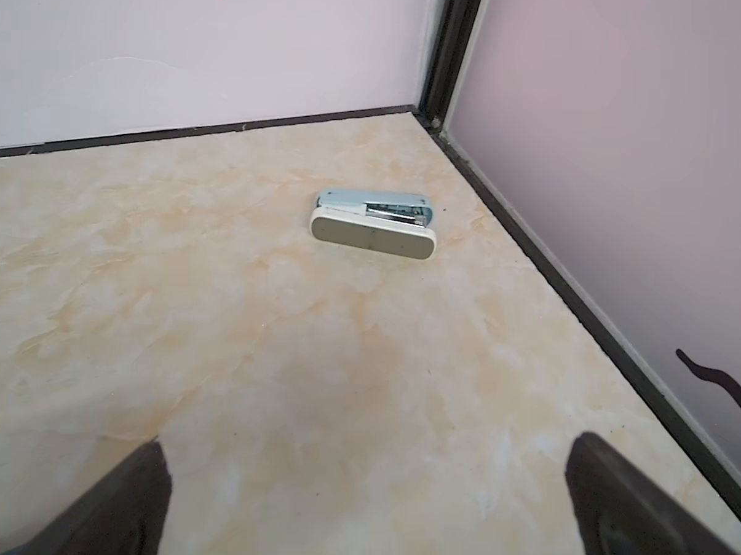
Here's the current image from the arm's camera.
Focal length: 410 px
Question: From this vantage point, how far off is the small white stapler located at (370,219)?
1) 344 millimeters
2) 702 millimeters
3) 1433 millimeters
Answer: 1

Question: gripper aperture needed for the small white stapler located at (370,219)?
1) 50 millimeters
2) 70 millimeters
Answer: 1

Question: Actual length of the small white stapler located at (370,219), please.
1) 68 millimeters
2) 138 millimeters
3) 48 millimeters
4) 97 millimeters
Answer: 4

